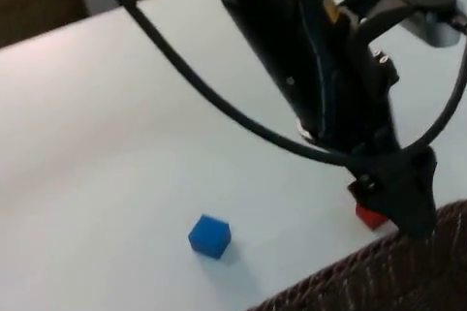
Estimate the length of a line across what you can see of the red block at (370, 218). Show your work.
True span ~ 3.1 cm
Opposite edges: (356, 212), (382, 224)
Span in the image = sqrt((382 - 356)**2 + (224 - 212)**2) = 29 px
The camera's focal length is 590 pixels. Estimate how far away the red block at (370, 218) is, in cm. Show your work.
Distance from the camera = focal length * true span / span in the image = 590 * 3.1 / 29 = 63.1 cm
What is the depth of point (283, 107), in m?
0.71
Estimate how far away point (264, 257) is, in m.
0.58
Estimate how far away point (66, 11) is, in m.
2.01
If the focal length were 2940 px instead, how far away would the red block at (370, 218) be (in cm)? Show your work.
Distance from the camera = focal length * true span / span in the image = 2940 * 3.1 / 29 = 314.3 cm
